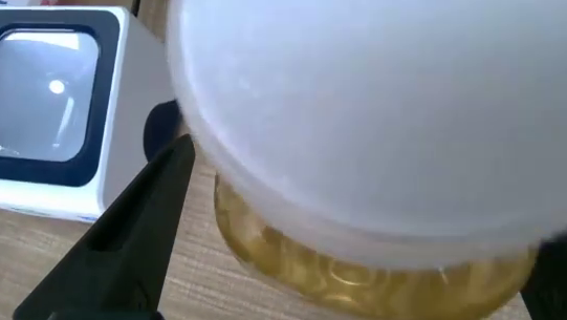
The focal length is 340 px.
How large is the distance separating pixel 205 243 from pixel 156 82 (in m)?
0.10

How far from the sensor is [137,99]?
0.579ft

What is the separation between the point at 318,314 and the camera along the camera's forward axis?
187mm

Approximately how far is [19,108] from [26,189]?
0.05 m

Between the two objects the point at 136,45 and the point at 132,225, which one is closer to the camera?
the point at 132,225

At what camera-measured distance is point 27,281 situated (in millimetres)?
229

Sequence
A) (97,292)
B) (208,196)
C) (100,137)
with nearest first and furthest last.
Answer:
(97,292) → (100,137) → (208,196)

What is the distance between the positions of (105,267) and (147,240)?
1.3 cm

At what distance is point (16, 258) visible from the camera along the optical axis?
235mm

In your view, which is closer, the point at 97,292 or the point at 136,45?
the point at 97,292

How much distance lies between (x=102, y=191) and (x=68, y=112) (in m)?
0.05

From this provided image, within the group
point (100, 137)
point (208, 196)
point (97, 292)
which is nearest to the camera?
point (97, 292)

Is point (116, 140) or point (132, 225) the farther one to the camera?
point (116, 140)

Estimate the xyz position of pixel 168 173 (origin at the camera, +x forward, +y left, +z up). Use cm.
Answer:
(10.1, 3.3, -0.4)

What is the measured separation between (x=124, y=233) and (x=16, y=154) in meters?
0.14

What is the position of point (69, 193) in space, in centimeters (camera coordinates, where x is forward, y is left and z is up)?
(16.5, 10.0, -1.6)

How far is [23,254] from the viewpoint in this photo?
23.5 cm

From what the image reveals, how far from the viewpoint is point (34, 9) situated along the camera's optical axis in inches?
7.62

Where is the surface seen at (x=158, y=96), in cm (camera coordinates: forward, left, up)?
(18.6, 6.6, 3.4)

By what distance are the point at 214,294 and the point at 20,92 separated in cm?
15.2

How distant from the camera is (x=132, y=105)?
0.17 m

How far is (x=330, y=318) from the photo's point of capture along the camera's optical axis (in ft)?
0.61

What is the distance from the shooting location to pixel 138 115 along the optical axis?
17.6 centimetres
